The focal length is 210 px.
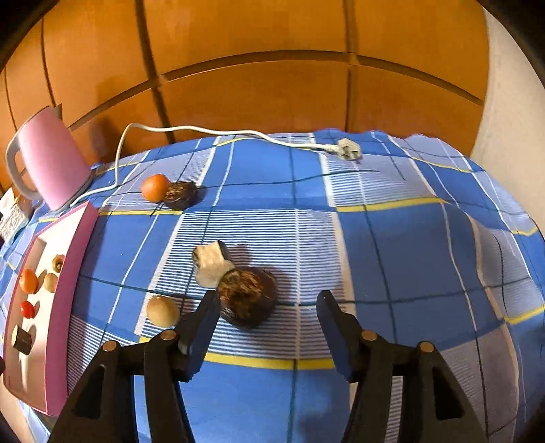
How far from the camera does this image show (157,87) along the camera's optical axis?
308 mm

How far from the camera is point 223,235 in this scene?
209 millimetres

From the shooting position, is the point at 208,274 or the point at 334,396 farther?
the point at 208,274

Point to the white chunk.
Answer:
(211, 264)

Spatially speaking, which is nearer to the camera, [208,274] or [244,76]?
[208,274]

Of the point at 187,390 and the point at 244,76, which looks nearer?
the point at 187,390

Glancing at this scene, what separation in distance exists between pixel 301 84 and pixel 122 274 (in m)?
0.41

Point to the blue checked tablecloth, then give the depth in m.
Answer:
(392, 259), 0.170 m

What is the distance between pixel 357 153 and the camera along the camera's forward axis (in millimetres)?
273

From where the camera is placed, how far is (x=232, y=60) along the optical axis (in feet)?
0.91

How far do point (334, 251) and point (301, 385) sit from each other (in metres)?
0.12

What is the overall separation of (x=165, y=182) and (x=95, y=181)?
0.920 ft

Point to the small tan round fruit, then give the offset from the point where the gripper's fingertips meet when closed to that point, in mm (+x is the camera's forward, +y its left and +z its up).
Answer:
[162,310], offset (7, 80, -18)

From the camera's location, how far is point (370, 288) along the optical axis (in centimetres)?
15.5

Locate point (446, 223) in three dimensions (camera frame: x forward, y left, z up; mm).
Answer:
(168, -196, 16)

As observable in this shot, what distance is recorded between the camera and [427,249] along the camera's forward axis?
16.9 cm

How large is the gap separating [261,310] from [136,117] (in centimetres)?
48.6

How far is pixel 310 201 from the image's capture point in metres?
0.23

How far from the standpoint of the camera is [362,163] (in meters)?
0.28

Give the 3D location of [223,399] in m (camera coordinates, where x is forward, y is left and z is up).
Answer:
(0.109, 0.030, -0.109)
